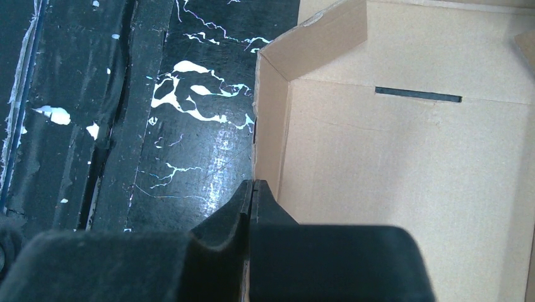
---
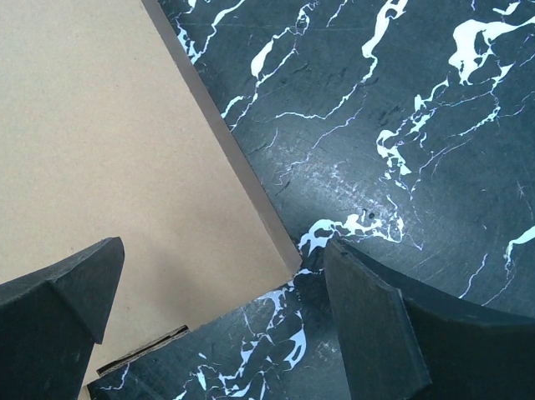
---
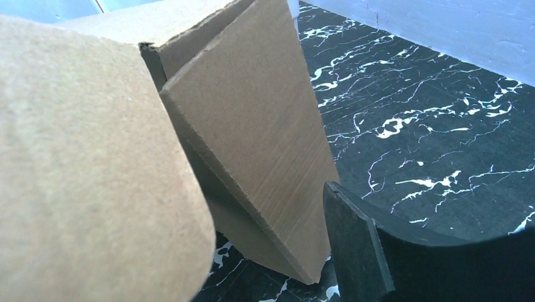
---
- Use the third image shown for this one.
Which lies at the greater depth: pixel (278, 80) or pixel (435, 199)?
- Pixel (435, 199) lies farther out.
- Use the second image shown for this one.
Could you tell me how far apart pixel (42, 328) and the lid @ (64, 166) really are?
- I get 0.139 m.
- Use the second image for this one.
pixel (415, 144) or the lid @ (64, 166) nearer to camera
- The lid @ (64, 166) is nearer the lens.
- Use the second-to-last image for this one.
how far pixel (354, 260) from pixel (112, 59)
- Just about 0.170 m.
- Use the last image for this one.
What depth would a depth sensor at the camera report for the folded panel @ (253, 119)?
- It's about 0.123 m away.
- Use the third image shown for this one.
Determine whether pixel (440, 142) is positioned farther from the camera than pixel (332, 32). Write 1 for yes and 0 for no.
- 0
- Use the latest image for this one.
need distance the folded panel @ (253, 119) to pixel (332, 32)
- My estimate is 0.505 m.
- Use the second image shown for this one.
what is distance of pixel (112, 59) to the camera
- It's about 0.196 m away.
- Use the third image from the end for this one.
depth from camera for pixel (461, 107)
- The depth is 0.187 m.
